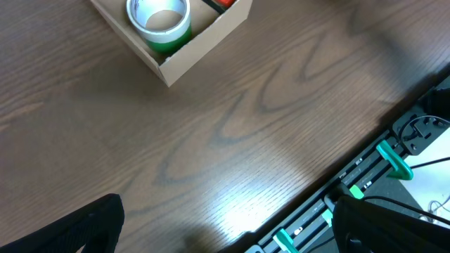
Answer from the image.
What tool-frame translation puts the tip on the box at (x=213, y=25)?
left 1.8 cm, up 6.0 cm, forward 27.6 cm
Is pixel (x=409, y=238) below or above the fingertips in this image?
below
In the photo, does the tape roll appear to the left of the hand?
yep
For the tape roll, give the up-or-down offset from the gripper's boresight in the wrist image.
up 3.8 cm
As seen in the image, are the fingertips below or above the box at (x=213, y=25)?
below
